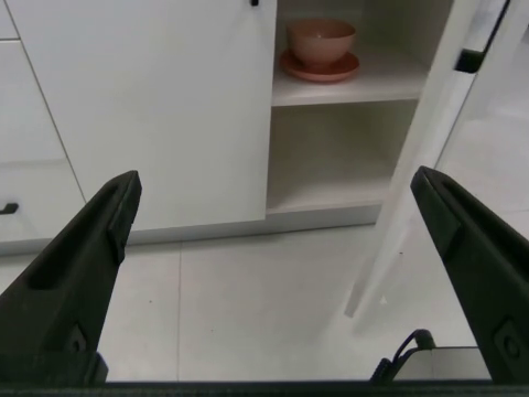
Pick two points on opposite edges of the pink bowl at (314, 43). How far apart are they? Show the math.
Actual size ≈ 12.9 cm
Opposite edges: (289, 43), (352, 43)
Size in the image = 352 − 289 = 63 px
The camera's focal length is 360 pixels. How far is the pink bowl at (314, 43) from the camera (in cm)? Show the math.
Depth = focal length × actual size / size in the image = 360 × 12.9 / 63 = 73.7 cm
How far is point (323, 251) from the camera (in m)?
0.930
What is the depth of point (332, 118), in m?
1.126
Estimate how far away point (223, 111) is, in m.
0.670
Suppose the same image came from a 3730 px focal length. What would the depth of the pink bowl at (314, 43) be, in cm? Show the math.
Depth = focal length × actual size / size in the image = 3730 × 12.9 / 63 = 763.8 cm
